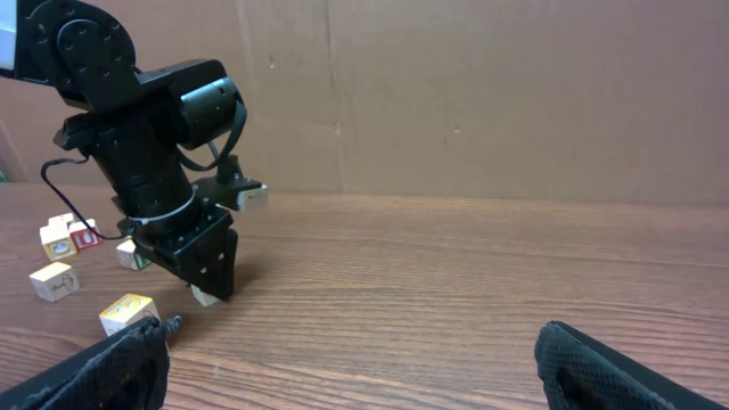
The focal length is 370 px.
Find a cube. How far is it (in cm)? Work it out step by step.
Location: (54, 280)
Edges: (47, 266), (62, 297)
Size in the image = √((62 - 47)² + (297 - 266)²) = 34 px
Actual size ≈ 3.9 cm
Depth = focal length · actual size / size in the image = 370 · 3.9 / 34 = 42.4 cm
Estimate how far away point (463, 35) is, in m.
0.51
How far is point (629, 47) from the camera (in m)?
0.48
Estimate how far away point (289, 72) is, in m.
0.59
